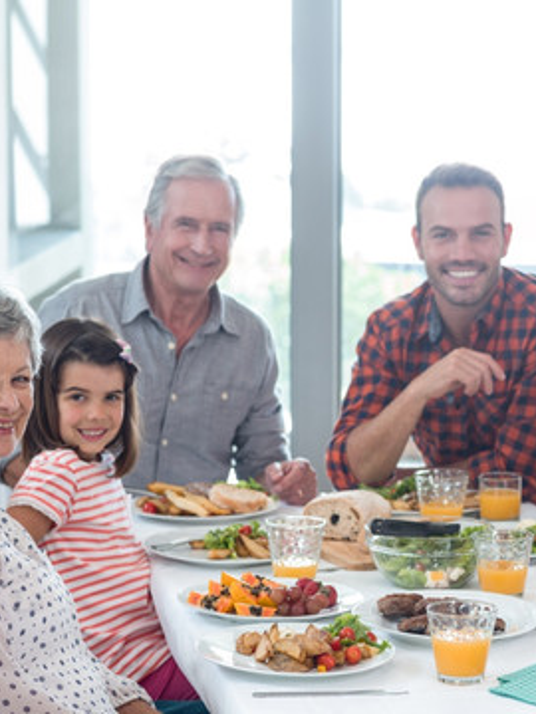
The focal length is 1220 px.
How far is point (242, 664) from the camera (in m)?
1.634
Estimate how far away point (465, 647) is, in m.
1.567
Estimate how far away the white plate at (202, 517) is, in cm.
256.8
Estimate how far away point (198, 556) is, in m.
2.303
